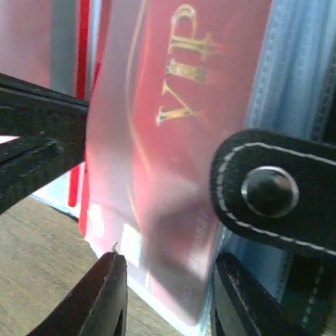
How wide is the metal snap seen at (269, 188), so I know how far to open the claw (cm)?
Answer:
1.0 centimeters.
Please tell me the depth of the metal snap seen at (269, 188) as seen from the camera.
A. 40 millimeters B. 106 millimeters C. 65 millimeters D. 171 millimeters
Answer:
C. 65 millimeters
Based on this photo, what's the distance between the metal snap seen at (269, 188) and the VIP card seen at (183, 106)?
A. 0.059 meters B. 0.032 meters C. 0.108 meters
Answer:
B. 0.032 meters
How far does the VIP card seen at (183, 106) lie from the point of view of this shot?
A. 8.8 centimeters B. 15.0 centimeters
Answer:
A. 8.8 centimeters
